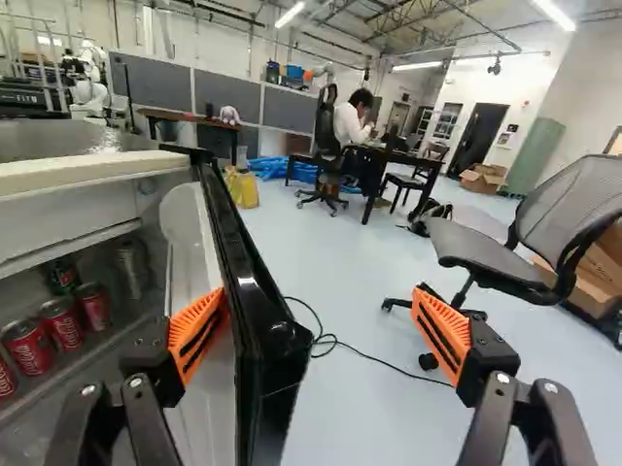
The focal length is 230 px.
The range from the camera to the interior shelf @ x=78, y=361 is 45.4 cm.
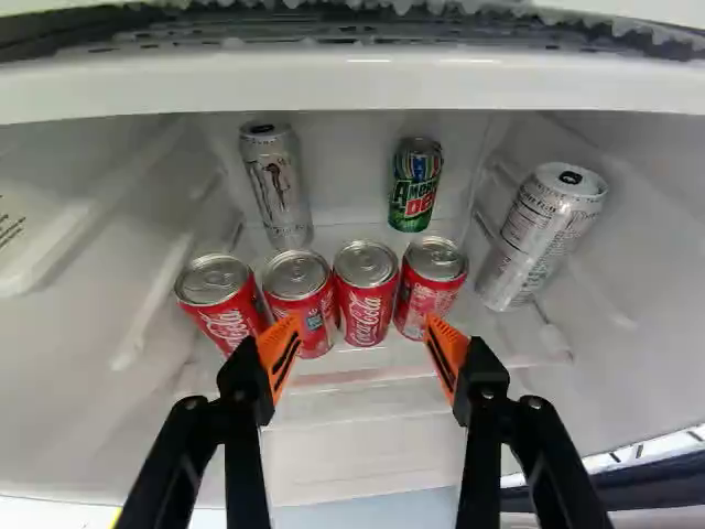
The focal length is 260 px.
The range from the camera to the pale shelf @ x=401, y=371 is 26.6 cm.
